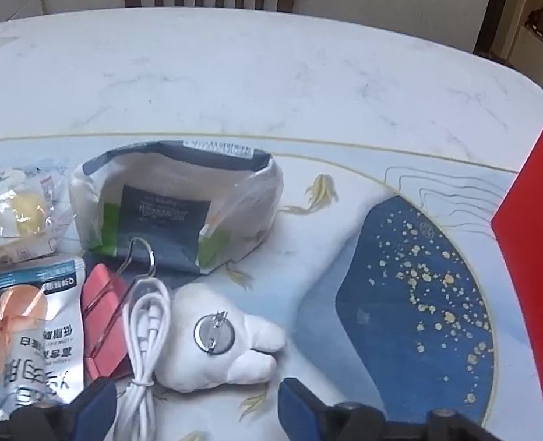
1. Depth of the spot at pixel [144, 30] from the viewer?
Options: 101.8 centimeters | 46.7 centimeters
46.7 centimeters
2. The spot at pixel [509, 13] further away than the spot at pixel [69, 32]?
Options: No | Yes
Yes
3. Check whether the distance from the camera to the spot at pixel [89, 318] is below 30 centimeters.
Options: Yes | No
Yes
